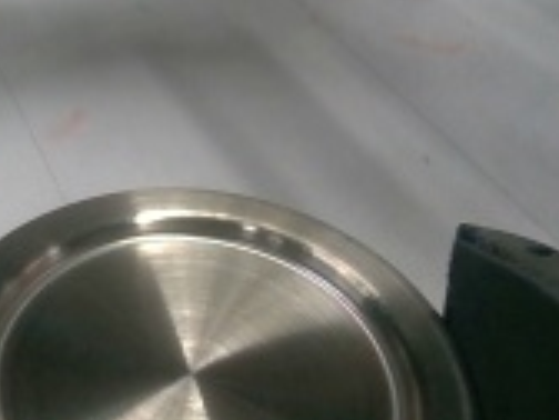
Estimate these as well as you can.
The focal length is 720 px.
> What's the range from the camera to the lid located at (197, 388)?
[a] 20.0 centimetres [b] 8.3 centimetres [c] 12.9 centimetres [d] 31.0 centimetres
b
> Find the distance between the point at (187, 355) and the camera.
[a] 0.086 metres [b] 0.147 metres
a
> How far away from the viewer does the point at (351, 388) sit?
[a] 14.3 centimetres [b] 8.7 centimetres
b
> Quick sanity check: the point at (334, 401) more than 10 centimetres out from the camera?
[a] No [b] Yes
a
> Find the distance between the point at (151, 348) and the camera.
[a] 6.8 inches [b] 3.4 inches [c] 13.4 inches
b
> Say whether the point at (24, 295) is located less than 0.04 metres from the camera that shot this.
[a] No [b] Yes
a
